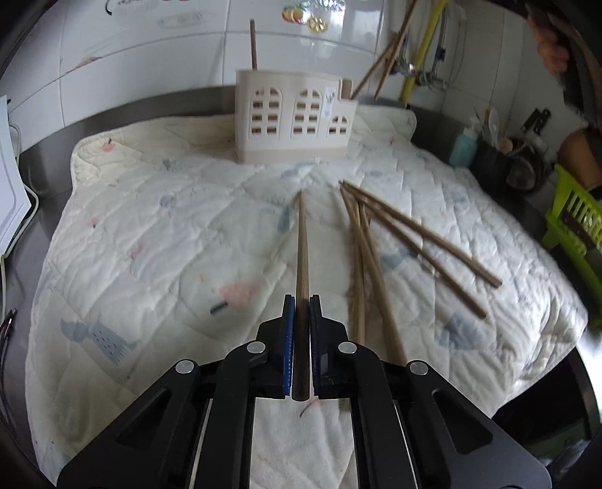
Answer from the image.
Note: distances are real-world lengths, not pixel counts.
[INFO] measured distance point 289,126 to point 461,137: 0.488 m.
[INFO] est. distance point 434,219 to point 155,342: 0.331 m.
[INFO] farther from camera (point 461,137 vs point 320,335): Point 461,137.
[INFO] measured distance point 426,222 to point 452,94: 0.589 m.
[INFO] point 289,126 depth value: 0.306 m.
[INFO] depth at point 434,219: 0.277 m.
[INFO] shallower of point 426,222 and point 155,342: Point 155,342.
